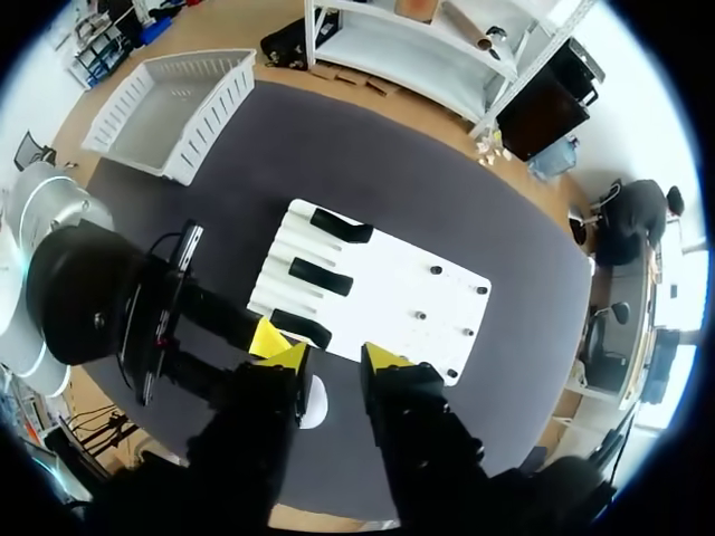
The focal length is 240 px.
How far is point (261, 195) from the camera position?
285 millimetres

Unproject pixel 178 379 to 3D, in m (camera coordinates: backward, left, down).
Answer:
(-0.103, 0.099, 0.071)

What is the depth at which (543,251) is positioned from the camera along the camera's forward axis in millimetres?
315

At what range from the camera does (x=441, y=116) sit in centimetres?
117.6

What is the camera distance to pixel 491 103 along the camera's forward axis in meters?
0.992

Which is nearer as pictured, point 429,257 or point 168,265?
point 168,265

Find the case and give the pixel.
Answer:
(311,403)

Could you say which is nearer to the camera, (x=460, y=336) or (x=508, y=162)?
(x=460, y=336)

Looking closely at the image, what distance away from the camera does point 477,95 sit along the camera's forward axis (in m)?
1.065

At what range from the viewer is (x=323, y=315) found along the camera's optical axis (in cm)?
26.9

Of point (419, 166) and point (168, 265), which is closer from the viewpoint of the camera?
point (168, 265)

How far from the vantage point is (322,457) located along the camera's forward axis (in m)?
0.248

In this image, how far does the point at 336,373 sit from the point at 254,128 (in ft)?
1.180

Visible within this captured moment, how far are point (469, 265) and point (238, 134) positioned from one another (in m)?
0.387

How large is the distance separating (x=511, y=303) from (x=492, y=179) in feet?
0.668

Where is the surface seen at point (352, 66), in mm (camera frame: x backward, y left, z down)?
(-1046, -53, -1150)

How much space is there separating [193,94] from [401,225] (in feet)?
1.496

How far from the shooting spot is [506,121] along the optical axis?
1046mm
